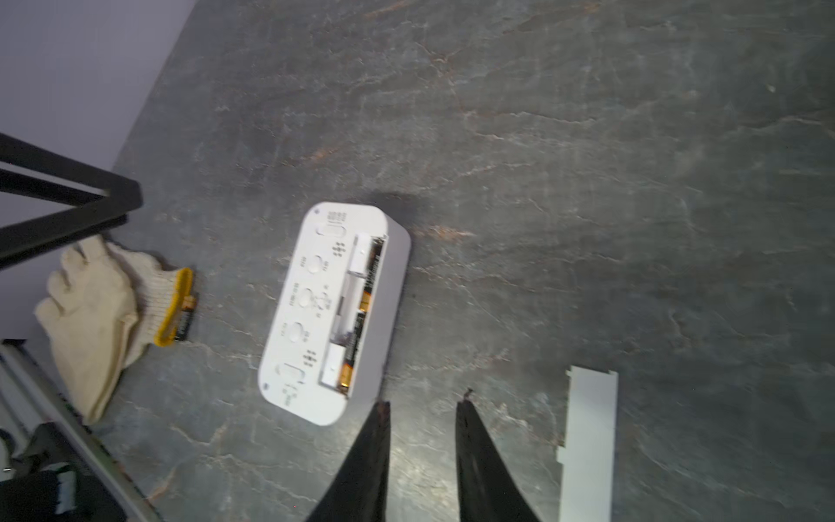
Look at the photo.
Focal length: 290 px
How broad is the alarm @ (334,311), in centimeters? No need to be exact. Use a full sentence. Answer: In reality, the alarm @ (334,311) is 9 cm wide.
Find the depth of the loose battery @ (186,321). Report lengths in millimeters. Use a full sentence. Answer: Looking through the camera, the loose battery @ (186,321) is about 309 mm away.
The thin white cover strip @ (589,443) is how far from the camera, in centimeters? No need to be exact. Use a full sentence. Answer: The camera sees the thin white cover strip @ (589,443) at a depth of 17 cm.
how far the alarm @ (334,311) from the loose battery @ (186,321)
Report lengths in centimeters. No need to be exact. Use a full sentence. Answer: The alarm @ (334,311) and the loose battery @ (186,321) sit about 22 cm from each other.
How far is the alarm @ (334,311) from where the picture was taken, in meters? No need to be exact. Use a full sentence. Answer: Measured from the camera, the alarm @ (334,311) is 0.20 m away.
